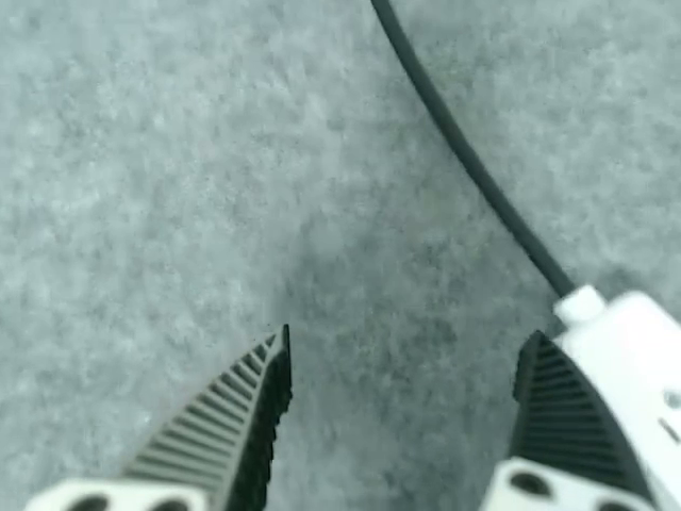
the spot at pixel (139, 218) distance to camera (centimetres):
15
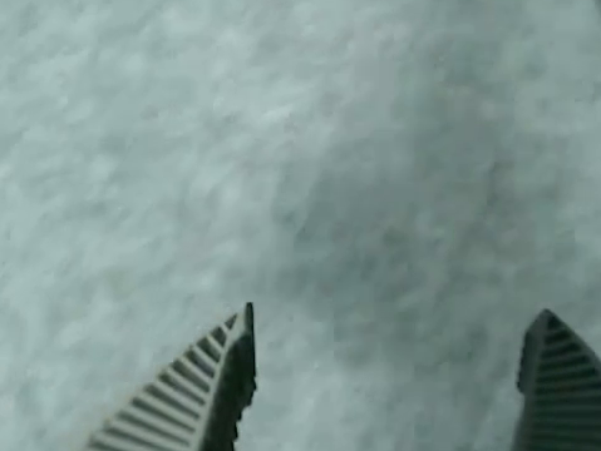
the spot at pixel (456, 128) distance to camera (centimetres):
18
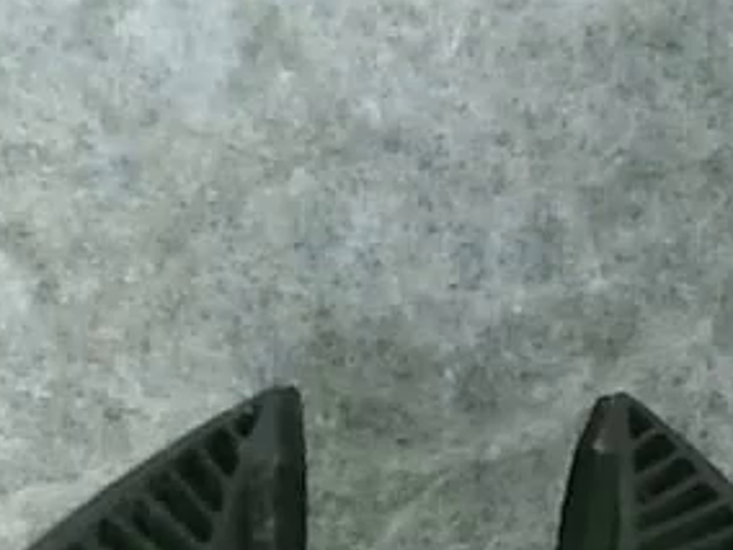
the spot at pixel (375, 194) distance to camera (centimetres):
14
